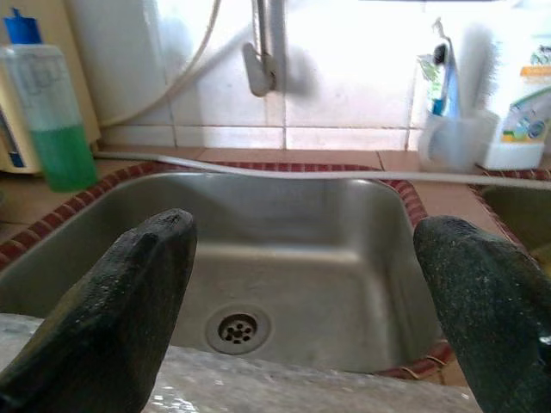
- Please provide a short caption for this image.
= Gripper above a metal sink
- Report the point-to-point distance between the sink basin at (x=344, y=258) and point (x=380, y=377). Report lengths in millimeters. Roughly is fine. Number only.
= 342
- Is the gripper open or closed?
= Open
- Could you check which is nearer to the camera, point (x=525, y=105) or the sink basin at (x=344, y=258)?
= point (x=525, y=105)
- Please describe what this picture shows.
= Two dark gripper fingers extend over a stainless steel sink set in a tiled counter, with bottles, a cup holding toothbrush-like items and a pale hose around it.
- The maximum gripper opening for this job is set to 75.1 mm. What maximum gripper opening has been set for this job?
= The maximum gripper opening is set to 75.1 mm.
